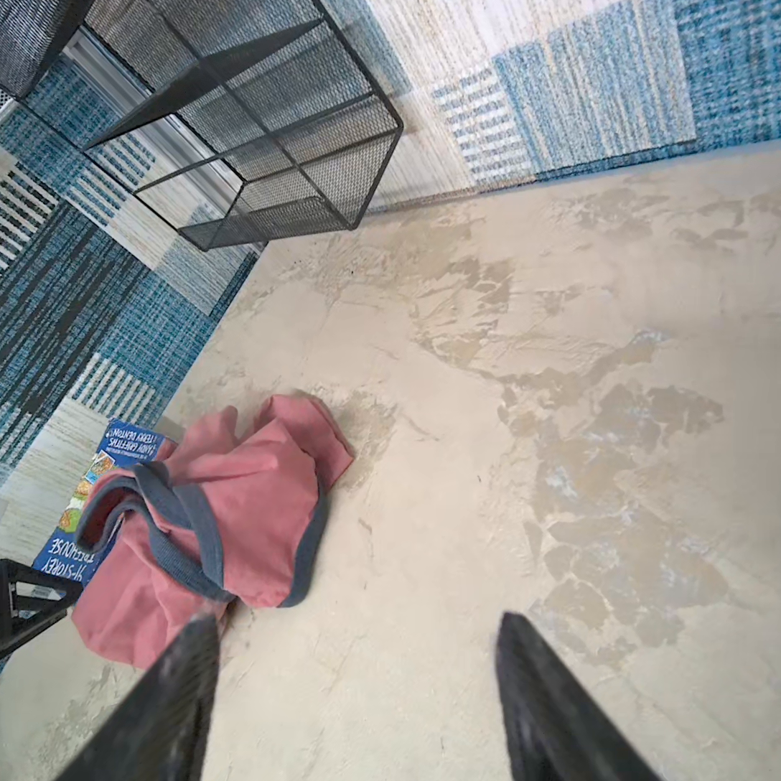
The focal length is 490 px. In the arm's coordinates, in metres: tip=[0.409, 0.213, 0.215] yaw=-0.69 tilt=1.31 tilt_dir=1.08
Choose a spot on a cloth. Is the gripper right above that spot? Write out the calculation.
Cloth: at (217, 516)
Where the gripper would land: (624, 766)
Gap right in the picture ≈ -0.206 m
Gap up in the picture ≈ 0.144 m
Picture right, in the arm's axes = (cos(yaw), sin(yaw)) = (cos(-0.69), sin(-0.69)) = (0.771, -0.637)
Picture up, in the arm's axes = (-sin(yaw), cos(yaw)) = (0.637, 0.771)
Move = gap right · picture right + gap up · picture up = -0.206 · (0.771, -0.637) + 0.144 · (0.637, 0.771) = (-0.067, 0.242) m
Target = tip + move = (0.409, 0.213) + (-0.067, 0.242) = (0.342, 0.455) m
Length of the move = √((-0.067)² + 0.242²) = 0.251 m
Lined up (within 0.02 m)? 0.251 ≥ 0.02, so no
